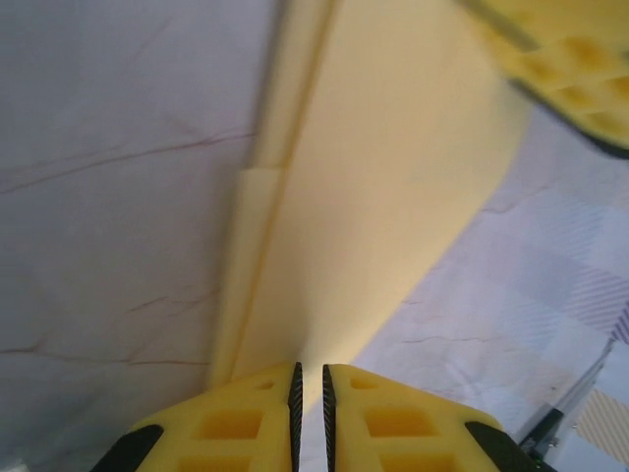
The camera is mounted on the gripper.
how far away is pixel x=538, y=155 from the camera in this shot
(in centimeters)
14.4 cm.
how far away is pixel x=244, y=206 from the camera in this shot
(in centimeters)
7.0 cm.
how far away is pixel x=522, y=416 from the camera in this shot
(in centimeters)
31.4 cm.
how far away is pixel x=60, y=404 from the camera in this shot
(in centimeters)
6.1 cm.
